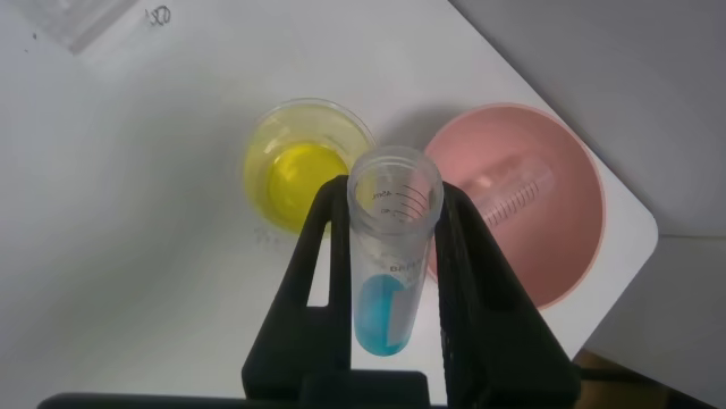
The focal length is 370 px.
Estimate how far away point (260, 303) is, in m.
0.297
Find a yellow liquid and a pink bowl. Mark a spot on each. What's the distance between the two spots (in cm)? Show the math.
Yellow liquid: pixel (309, 164), depth: about 30.1 cm
Pink bowl: pixel (548, 238), depth: about 30.0 cm
Gap across the image: about 20.5 cm
Depth gap = 30.1 - 30.0 = 0.1 cm
Distance = sqrt(gap across the image^2 + depth gap^2) = sqrt(20.5^2 + 0.1^2) = 20.5 cm
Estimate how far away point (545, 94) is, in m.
0.337
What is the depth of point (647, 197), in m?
0.347
